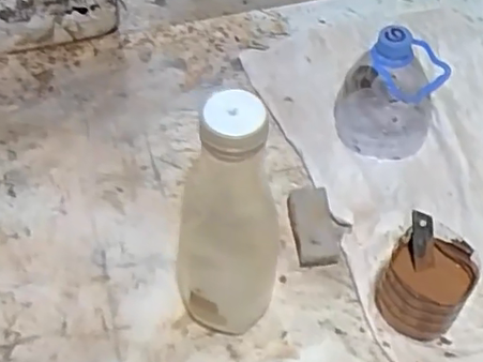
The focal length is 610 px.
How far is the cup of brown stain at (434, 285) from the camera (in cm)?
48.2
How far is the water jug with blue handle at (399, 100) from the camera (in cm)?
60.4
